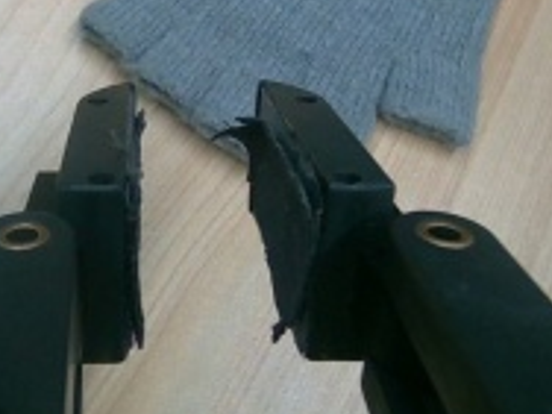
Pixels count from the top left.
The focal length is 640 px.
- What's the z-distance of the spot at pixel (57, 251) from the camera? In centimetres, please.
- I'd estimate 7.0 cm.
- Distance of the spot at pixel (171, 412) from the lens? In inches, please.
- It's roughly 6.0 in from the lens.
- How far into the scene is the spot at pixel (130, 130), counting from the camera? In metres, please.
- It's 0.092 m away.
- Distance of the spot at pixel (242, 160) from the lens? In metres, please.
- Close to 0.182 m.
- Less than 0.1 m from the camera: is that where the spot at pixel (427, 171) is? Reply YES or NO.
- NO
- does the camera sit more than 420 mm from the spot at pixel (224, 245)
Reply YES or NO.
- NO
